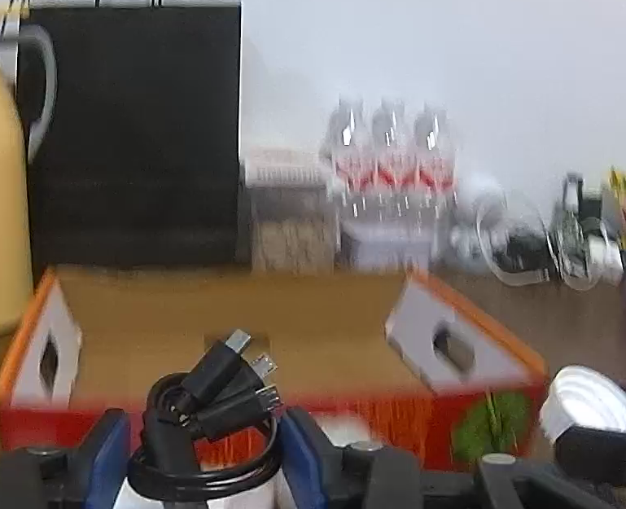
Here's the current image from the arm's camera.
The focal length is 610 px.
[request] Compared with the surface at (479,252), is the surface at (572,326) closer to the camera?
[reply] yes
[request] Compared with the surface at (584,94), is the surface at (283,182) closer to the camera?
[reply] yes
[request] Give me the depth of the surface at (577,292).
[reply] roughly 0.774 m
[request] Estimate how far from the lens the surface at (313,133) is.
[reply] roughly 0.812 m
